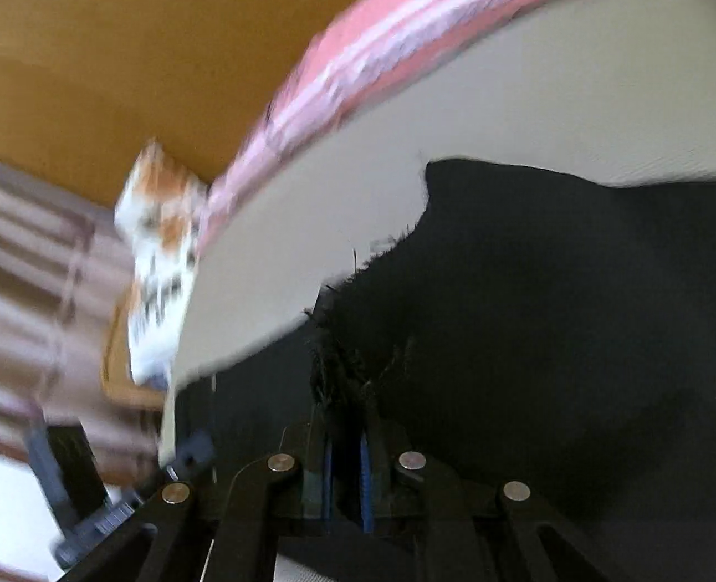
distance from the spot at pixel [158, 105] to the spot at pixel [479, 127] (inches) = 27
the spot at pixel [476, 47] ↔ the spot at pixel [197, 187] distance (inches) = 30
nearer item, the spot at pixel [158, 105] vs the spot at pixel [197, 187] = spot at pixel [158, 105]
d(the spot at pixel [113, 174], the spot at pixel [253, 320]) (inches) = 32
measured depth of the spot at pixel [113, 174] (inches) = 31
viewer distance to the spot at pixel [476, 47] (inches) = 11
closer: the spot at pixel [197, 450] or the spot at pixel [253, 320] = spot at pixel [197, 450]
